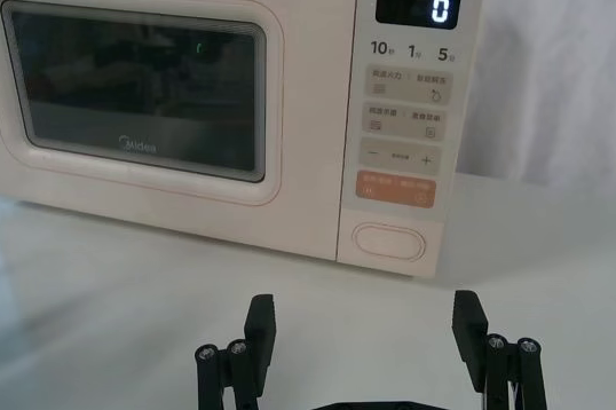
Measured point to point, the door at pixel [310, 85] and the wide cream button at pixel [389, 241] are 5.3 in apart.
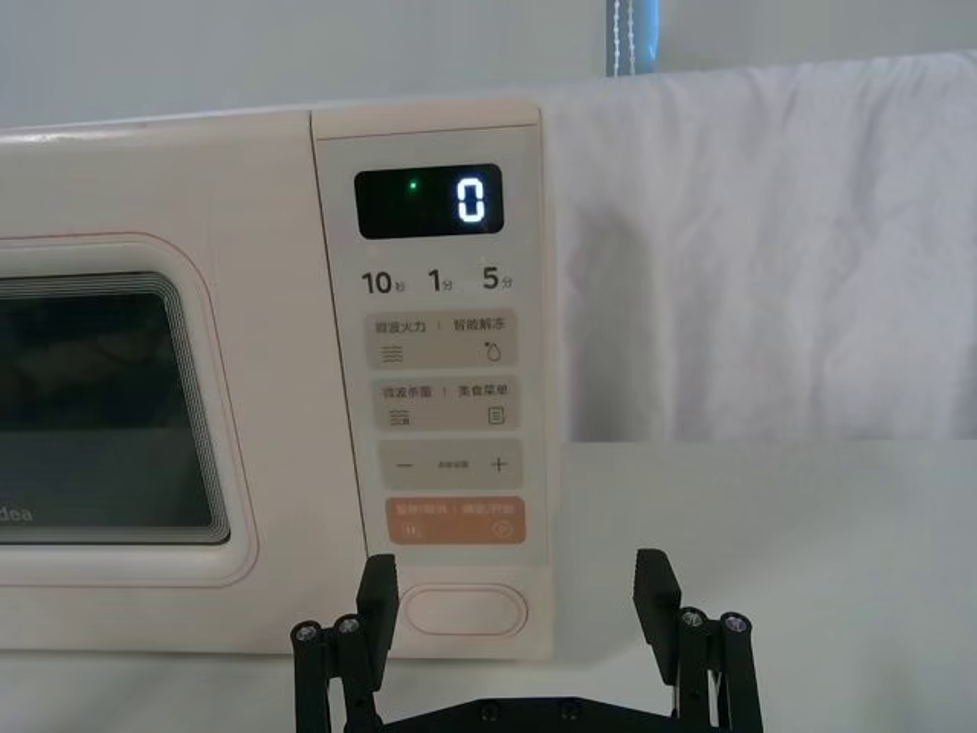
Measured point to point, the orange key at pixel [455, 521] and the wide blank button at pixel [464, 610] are 1.8 in apart.
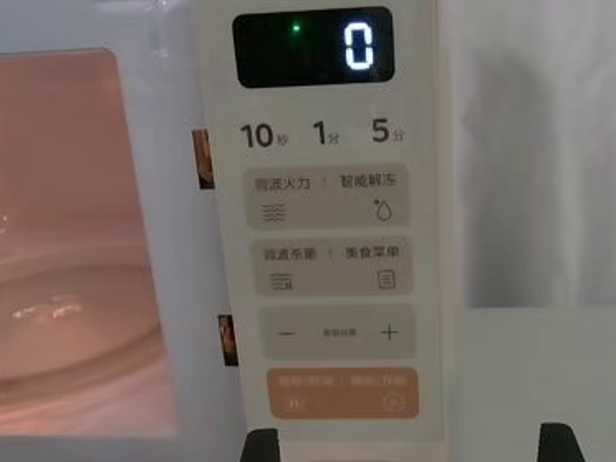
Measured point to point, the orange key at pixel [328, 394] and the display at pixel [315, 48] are 5.1 in apart.
